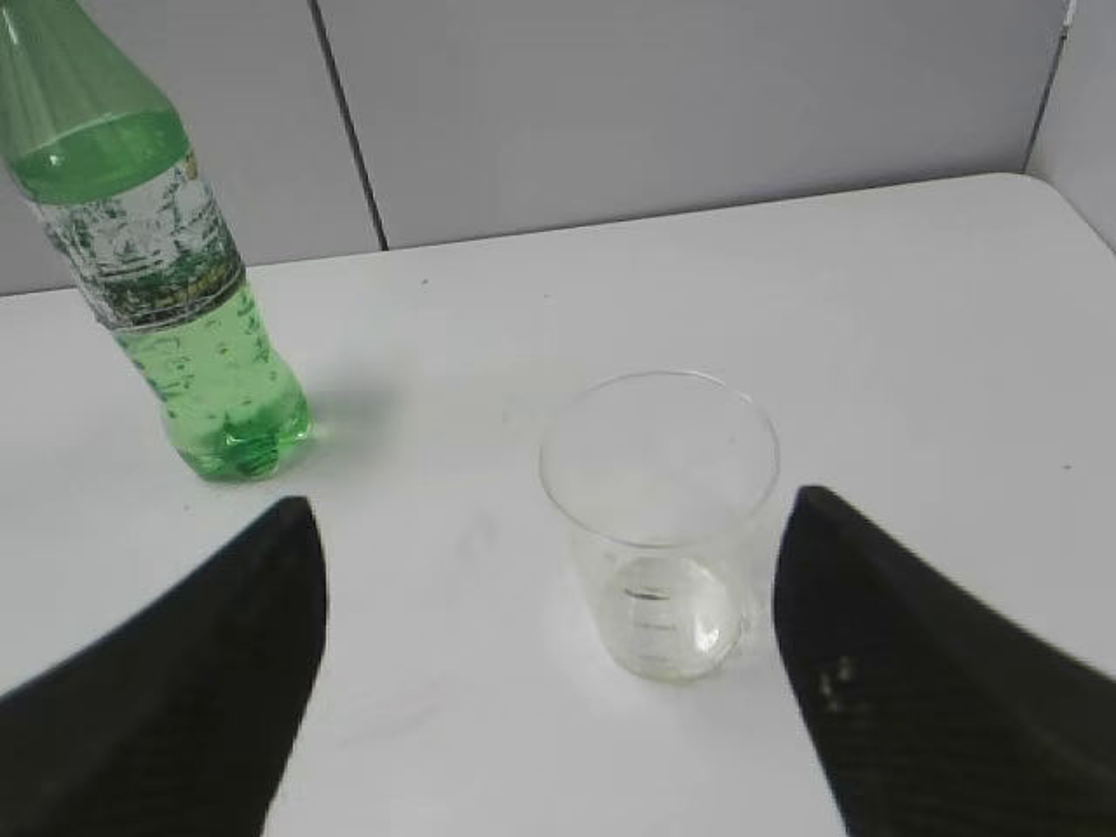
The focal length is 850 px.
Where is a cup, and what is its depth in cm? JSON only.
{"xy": [660, 461], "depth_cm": 34.9}
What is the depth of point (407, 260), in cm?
51.3
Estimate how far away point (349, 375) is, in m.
0.441
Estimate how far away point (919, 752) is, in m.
0.083
